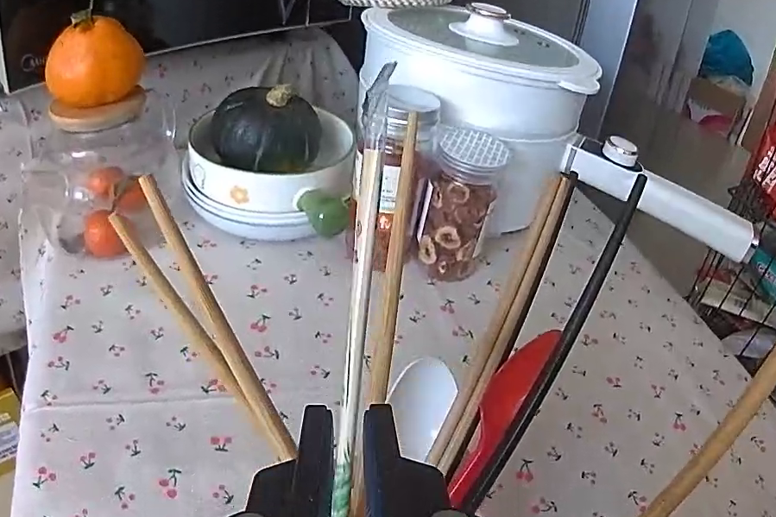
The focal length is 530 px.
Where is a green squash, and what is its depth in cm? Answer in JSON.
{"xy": [261, 127], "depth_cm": 42.7}
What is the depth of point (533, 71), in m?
0.38
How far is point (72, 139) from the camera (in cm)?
37.0
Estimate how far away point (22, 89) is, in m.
0.40
